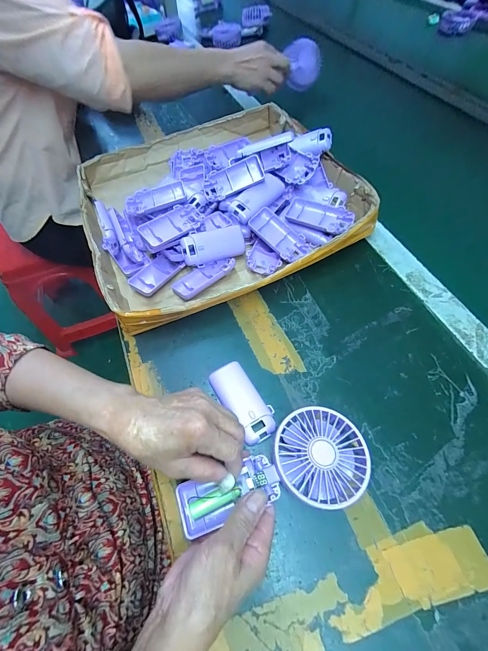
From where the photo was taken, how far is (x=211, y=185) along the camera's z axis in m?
0.46

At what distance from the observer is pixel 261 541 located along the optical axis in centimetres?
25.7

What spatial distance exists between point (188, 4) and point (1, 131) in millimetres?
1229

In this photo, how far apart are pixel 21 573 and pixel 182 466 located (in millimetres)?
122

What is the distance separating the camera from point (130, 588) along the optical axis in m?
0.29

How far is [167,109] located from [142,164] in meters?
0.29

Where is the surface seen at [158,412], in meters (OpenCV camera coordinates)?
(-0.076, 0.074, 0.251)

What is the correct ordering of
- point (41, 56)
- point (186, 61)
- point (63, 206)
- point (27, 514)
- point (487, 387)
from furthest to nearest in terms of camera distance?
point (63, 206) → point (186, 61) → point (41, 56) → point (487, 387) → point (27, 514)

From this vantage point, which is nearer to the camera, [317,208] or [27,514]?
[27,514]

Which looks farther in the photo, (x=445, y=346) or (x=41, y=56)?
(x=41, y=56)

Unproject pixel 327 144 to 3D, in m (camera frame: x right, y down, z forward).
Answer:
(0.133, -0.304, 0.491)

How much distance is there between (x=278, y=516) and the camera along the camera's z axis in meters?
0.30

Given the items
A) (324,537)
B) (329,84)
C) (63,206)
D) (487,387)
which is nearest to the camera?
(324,537)

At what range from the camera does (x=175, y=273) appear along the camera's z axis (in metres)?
0.43

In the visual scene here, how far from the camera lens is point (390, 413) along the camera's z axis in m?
0.35

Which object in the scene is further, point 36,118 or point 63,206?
point 63,206

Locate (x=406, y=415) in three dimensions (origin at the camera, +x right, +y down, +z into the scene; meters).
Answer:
(0.177, 0.099, 0.350)

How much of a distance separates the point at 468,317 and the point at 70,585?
19.92 inches

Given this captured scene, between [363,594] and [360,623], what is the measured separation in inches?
0.76

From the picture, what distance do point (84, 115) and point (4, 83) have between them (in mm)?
202

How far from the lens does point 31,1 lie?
395 mm

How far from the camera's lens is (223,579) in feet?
0.72

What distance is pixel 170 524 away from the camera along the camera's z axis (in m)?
0.29
